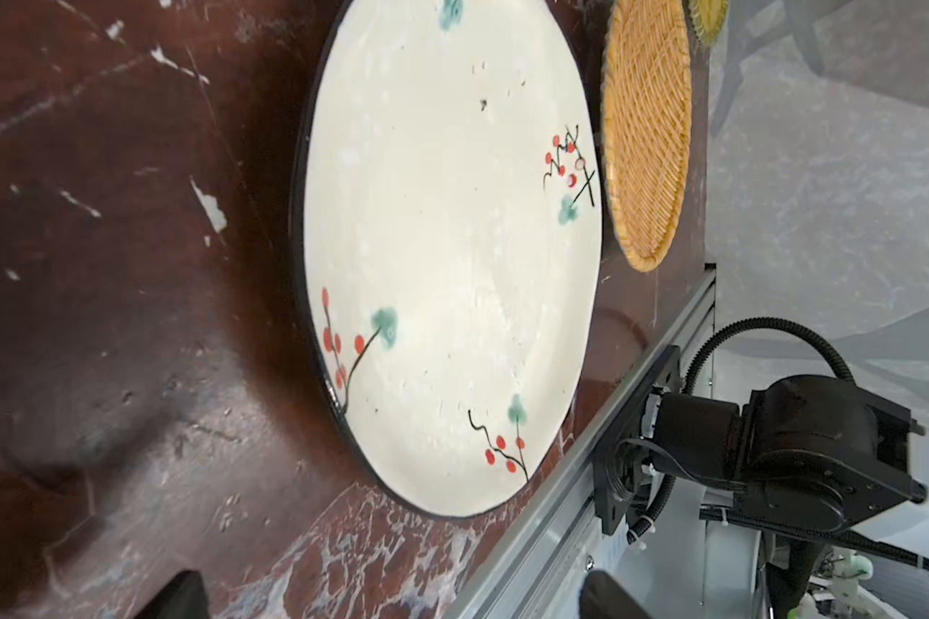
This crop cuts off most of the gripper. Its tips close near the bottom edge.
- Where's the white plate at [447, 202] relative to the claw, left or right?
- I'm going with right.
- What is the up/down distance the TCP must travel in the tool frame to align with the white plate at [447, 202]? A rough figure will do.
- Around 44 mm up, I think.
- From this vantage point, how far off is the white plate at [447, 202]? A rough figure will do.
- Around 183 mm.
